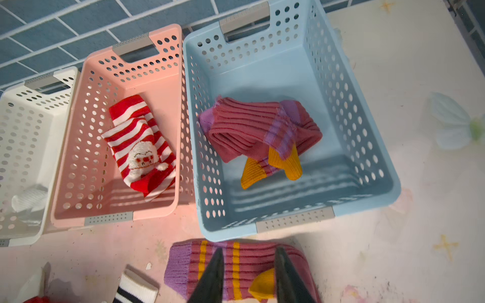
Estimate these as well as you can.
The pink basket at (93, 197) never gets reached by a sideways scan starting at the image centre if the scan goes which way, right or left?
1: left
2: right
2
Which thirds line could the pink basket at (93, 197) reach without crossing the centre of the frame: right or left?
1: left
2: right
1
